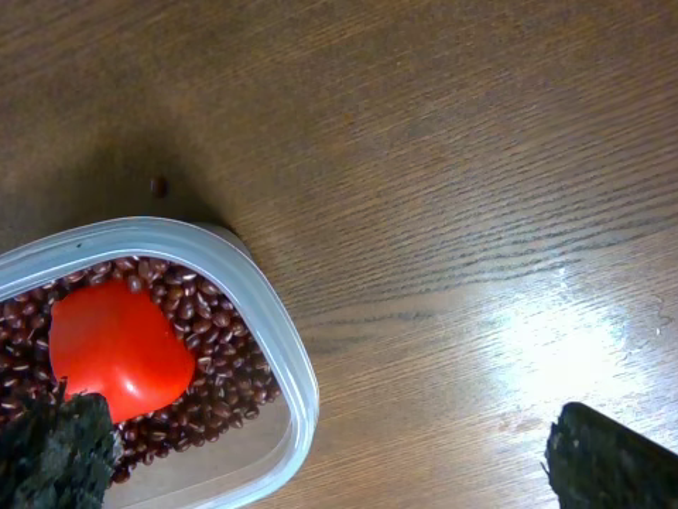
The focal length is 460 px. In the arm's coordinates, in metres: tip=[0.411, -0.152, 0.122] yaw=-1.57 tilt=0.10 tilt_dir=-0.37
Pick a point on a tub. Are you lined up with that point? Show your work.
Tub: pixel (278, 332)
Spot straight below the gripper: (329, 238)
Error right in the picture ≈ -0.017 m
Error up in the picture ≈ -0.011 m
Picture right, in the arm's axes = (cos(yaw), sin(yaw)) = (cos(-1.57), sin(-1.57)) = (0.001, -1.000)
Picture up, in the arm's axes = (-sin(yaw), cos(yaw)) = (1.000, 0.001)
Move = error right × picture right + error up × picture up = -0.017 × (0.001, -1.000) + (-0.011) × (1.000, 0.001) = (-0.011, 0.017) m
New position = tip + move = (0.411, -0.152) + (-0.011, 0.017) = (0.400, -0.135) m
Distance to move = √((-0.011)² + 0.017²) = 0.02025 m
Lined up (within 0.02 m)? 0.02025 ≥ 0.02, so no
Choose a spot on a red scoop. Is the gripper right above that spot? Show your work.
Red scoop: pixel (117, 347)
Spot straight below the gripper: (329, 238)
Error right in the picture ≈ -0.079 m
Error up in the picture ≈ -0.024 m
Picture right, in the arm's axes = (cos(yaw), sin(yaw)) = (cos(-1.57), sin(-1.57)) = (0.001, -1.000)
Picture up, in the arm's axes = (-sin(yaw), cos(yaw)) = (1.000, 0.001)
Move = error right × picture right + error up × picture up = -0.079 × (0.001, -1.000) + (-0.024) × (1.000, 0.001) = (-0.024, 0.079) m
New position = tip + move = (0.411, -0.152) + (-0.024, 0.079) = (0.387, -0.073) m
Distance to move = √((-0.024)² + 0.079²) = 0.083 m
Lined up (within 0.02 m)? 0.083 ≥ 0.02, so no
